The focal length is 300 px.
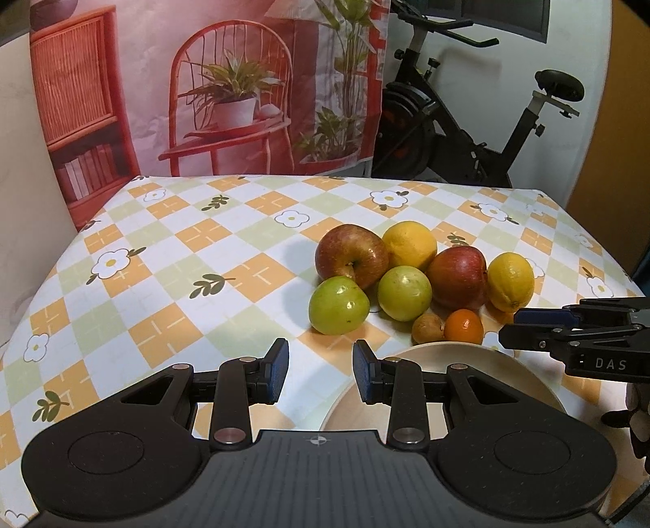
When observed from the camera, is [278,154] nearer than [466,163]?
Yes

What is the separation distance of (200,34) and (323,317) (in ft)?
2.552

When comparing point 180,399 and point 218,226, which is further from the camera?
point 218,226

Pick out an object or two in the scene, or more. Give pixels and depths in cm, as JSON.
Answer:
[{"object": "exercise bike", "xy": [464, 137], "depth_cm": 99.0}, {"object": "tabletop", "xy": [171, 260], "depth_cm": 31.5}]

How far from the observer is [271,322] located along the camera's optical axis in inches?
10.24

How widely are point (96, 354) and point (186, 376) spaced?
0.209 m

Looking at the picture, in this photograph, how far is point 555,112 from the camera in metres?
0.900

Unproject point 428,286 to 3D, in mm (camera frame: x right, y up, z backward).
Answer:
(94, -10, -251)

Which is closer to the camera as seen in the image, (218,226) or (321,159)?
(218,226)

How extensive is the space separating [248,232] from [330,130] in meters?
0.884

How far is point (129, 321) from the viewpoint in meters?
0.248

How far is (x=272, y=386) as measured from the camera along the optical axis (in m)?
0.106

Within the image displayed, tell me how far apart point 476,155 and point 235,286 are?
1040mm

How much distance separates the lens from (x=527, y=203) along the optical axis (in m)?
0.481

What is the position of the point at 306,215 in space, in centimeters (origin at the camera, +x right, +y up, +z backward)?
(-1.6, 7.8, -39.4)

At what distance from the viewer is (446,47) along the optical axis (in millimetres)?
1102

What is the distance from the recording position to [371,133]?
1247 mm

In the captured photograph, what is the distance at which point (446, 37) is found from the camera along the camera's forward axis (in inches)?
42.13
